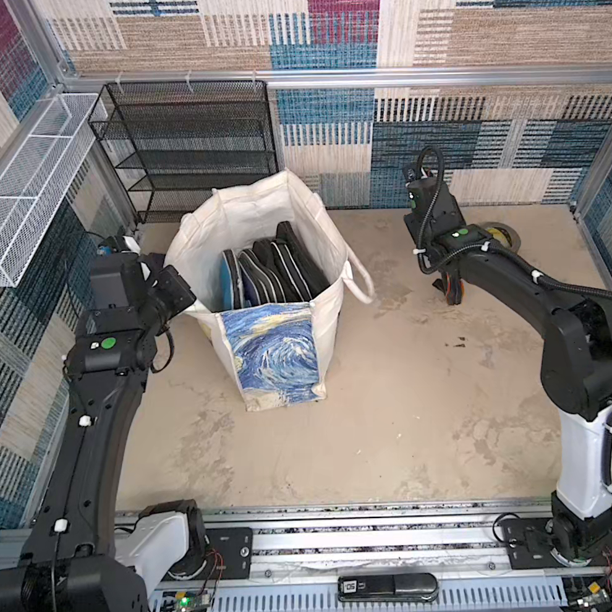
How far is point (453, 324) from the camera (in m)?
1.022
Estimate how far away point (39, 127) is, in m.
0.842
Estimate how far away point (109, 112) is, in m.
0.959
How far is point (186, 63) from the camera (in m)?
0.944
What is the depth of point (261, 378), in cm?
82.5
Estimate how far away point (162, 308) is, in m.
0.656
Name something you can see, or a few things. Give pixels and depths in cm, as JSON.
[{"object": "black wire mesh shelf", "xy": [170, 143], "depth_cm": 110.2}]
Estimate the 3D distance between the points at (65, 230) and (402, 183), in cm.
78.5
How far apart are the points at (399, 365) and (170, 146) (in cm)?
72.6
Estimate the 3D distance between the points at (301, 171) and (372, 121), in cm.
21.9
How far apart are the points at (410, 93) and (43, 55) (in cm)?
72.5
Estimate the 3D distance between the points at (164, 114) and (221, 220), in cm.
32.1
